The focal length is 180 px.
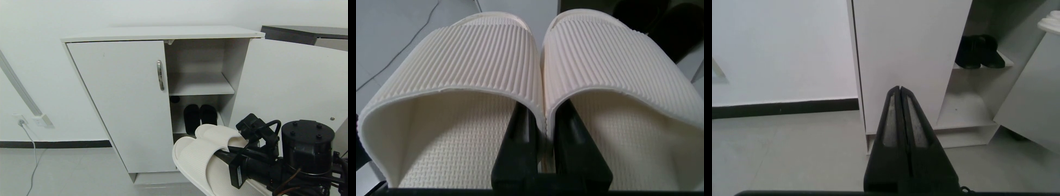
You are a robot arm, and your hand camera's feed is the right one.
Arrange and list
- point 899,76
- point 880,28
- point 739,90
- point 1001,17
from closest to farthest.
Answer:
point 880,28 → point 899,76 → point 1001,17 → point 739,90

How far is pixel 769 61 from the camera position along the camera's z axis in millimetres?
581

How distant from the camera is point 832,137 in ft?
2.14

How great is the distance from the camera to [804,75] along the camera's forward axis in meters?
0.63

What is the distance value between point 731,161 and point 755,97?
22.9cm

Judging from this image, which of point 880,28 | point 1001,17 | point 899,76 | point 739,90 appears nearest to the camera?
point 880,28

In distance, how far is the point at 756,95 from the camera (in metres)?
0.66

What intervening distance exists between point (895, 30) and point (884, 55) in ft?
0.17

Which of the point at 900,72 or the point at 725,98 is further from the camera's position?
the point at 725,98

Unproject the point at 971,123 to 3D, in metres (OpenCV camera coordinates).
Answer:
(0.268, 0.073, 0.553)

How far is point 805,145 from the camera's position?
62.7 centimetres

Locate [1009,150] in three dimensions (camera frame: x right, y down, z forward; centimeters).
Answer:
(44.7, 17.8, 63.3)

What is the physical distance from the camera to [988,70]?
58.0 centimetres

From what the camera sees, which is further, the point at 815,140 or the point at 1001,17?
the point at 815,140

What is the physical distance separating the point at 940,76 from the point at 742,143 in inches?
27.88

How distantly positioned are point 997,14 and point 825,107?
2.200ft

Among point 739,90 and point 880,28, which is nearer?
point 880,28

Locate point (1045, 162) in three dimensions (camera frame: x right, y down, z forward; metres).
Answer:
(0.539, 0.212, 0.598)

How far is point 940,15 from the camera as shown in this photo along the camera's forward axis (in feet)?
1.03

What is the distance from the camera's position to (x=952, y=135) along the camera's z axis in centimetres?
64.4

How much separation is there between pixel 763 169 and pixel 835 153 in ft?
0.74

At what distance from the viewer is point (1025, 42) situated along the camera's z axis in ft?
1.43

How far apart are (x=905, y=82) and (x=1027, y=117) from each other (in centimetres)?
35.6
